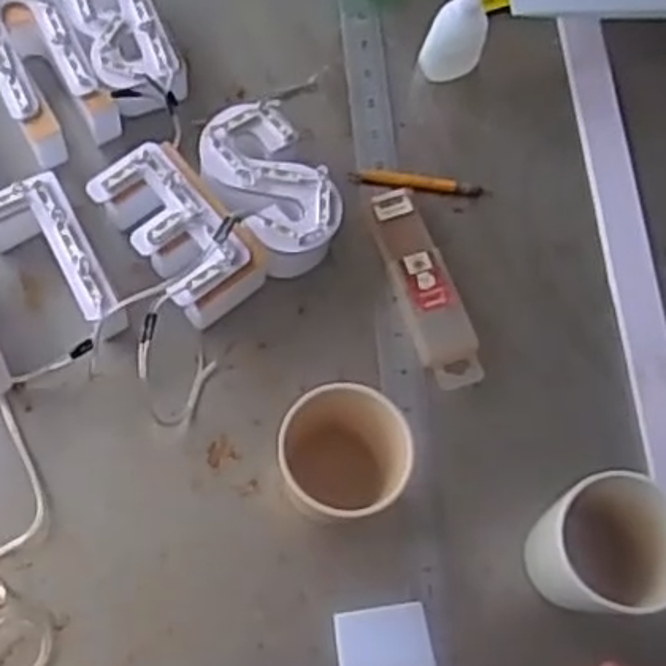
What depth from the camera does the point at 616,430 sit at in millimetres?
653

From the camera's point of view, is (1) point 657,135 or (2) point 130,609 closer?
(2) point 130,609

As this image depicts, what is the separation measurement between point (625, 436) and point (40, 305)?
39.0 centimetres

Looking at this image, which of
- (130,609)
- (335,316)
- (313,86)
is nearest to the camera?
(130,609)

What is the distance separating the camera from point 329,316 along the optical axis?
659 mm

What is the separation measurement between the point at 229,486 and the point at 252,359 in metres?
0.085

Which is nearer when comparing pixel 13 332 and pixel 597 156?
pixel 13 332

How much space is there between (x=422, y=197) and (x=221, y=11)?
0.214m

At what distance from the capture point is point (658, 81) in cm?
76.7

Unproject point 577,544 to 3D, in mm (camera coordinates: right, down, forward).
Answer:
(141, 123, 601)

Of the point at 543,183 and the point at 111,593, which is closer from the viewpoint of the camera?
the point at 111,593

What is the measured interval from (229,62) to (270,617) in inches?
15.68

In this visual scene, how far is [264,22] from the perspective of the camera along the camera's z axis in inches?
29.38

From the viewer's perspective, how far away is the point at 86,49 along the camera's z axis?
66.8 centimetres

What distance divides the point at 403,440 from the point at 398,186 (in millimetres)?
217

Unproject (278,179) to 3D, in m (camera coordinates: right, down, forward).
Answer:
(-0.037, -0.101, 0.646)

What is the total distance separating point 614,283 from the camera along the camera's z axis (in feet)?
2.303

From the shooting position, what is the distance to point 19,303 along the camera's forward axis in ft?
2.121

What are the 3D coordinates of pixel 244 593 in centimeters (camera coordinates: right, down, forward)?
(-5.5, 15.9, 60.2)

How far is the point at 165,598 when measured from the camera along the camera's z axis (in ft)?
1.950

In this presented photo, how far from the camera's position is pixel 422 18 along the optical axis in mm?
762

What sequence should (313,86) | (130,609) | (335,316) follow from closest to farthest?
(130,609), (335,316), (313,86)

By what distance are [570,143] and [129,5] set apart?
1.085 feet
